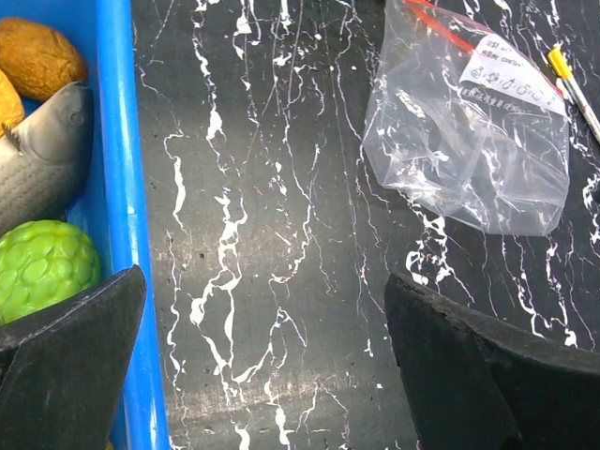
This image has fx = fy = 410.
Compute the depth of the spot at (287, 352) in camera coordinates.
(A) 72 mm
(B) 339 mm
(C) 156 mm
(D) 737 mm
B
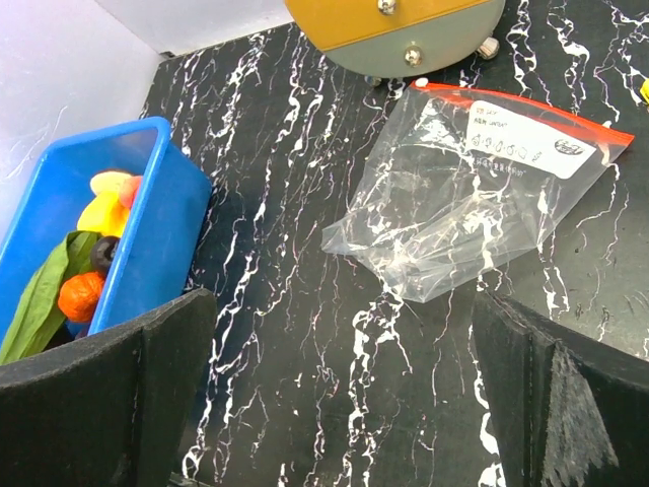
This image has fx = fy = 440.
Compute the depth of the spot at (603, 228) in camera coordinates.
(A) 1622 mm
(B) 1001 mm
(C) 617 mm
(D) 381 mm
D
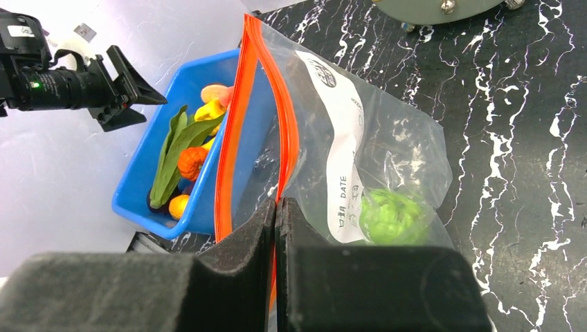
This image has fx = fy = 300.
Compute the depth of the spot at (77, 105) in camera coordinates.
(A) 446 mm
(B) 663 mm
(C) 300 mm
A
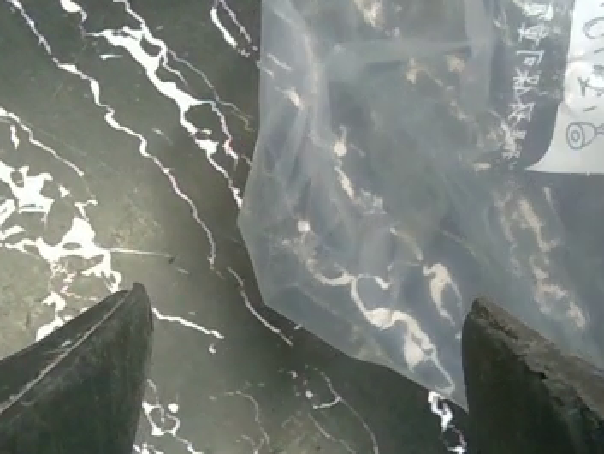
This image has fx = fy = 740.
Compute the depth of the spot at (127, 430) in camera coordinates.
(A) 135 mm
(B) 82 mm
A
